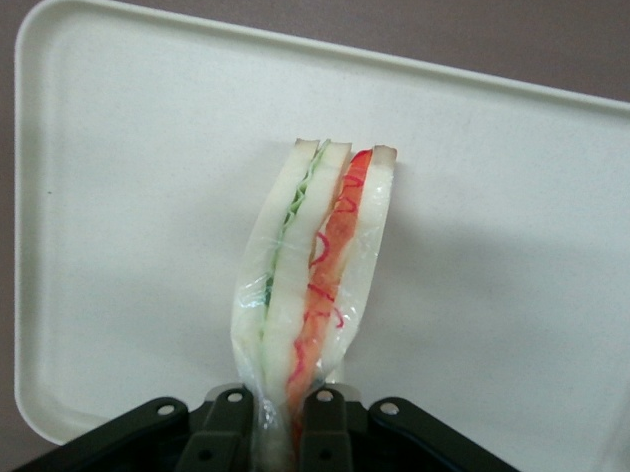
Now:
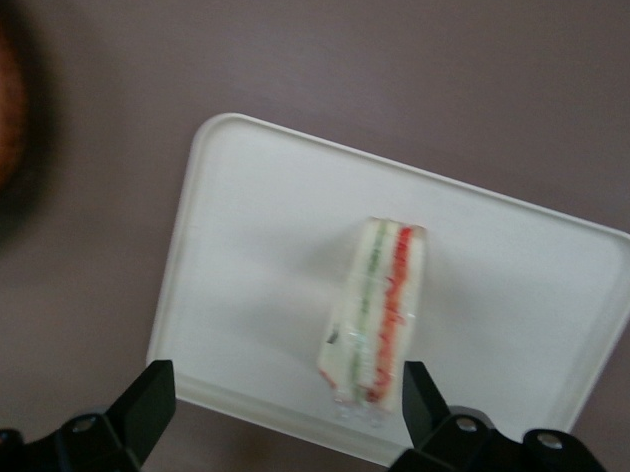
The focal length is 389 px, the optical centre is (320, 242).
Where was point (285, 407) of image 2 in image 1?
hidden
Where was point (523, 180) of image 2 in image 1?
[543, 54]
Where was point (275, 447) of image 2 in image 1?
out of view
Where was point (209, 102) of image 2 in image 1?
out of view
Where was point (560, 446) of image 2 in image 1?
on the gripper
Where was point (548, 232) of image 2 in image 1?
[591, 137]
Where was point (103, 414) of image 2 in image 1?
on the gripper
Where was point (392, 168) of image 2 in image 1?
[329, 60]
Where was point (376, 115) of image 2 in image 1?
out of view
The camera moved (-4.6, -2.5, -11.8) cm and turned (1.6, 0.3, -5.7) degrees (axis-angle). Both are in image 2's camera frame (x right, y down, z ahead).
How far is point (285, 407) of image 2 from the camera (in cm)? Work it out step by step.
Match in image 1: hidden, so can't triangulate
Depth ≈ 36.7 cm
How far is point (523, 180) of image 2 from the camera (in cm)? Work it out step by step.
Match in image 1: (543, 54)
Lens distortion: small
Without the rotation = (543, 54) rotated by (-1.6, -0.3, 5.7) degrees = (554, 90)
Shift in y = 90 - 180 = -90 px
Pixels from centre = 90 - 242 = -152 px
Depth = (focal length * move down - pixels from centre * move ahead) / shift = (389 * (-2.5) - (-152) * (-11.8)) / (-90) = (-972.5 - 1793.6) / (-90) = -2766.1 / (-90) = 30.7 cm
